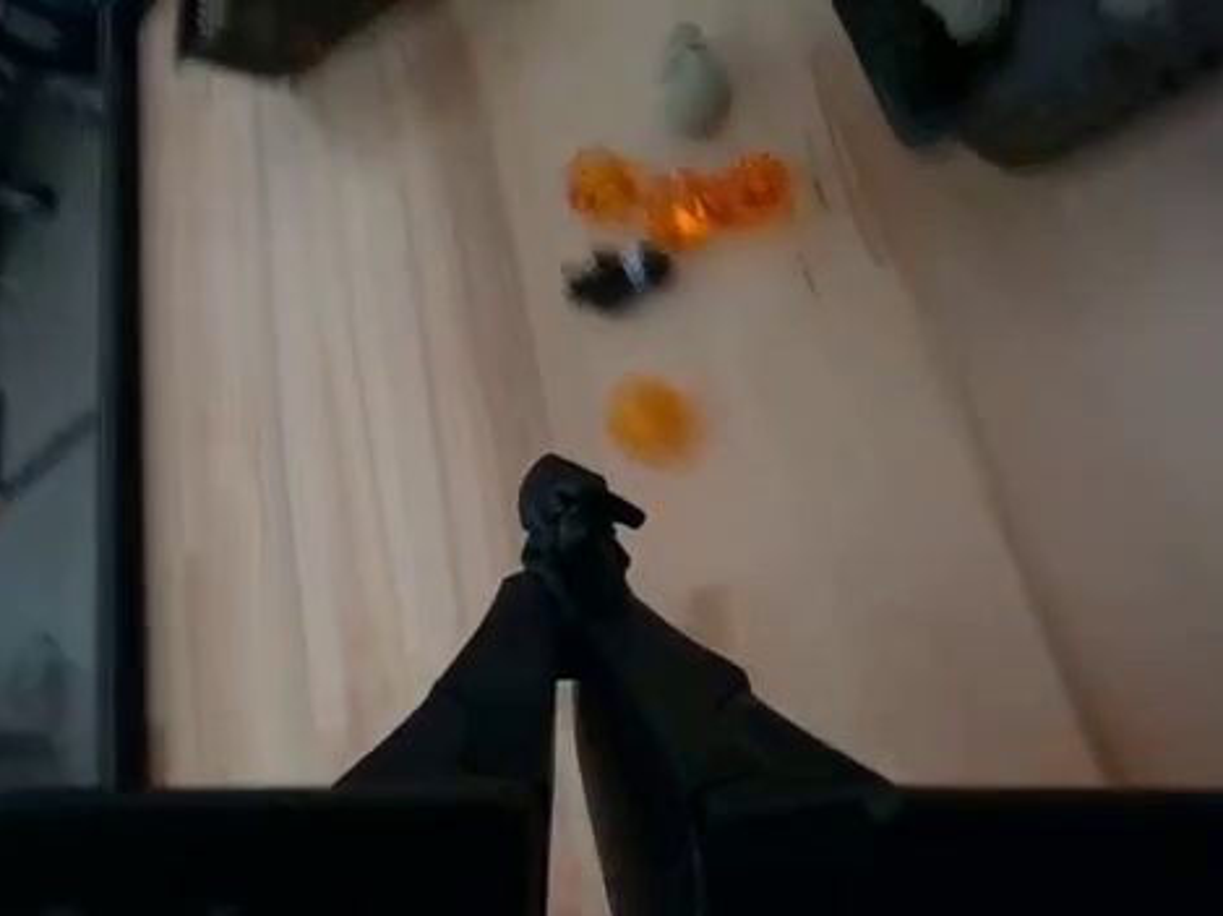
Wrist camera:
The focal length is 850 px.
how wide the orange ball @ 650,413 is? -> 25 millimeters
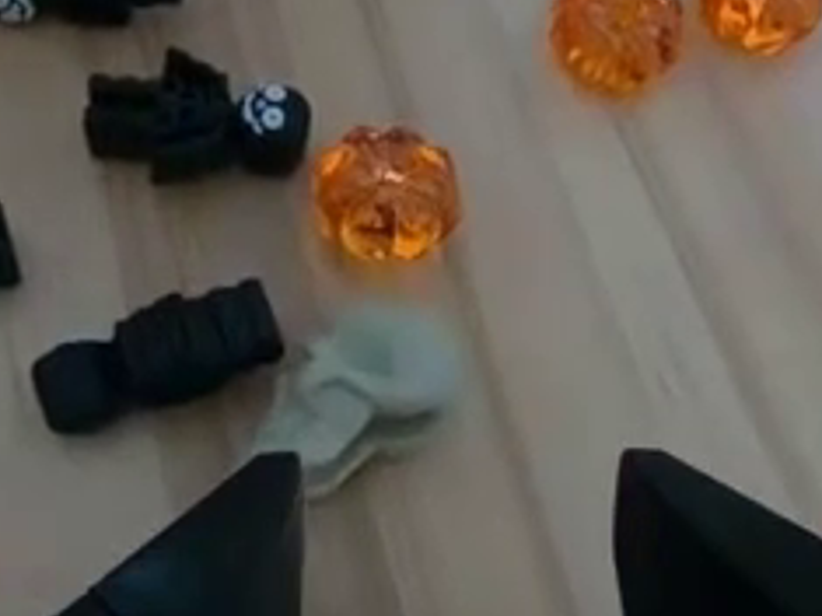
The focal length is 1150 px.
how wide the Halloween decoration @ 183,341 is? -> 13 millimeters
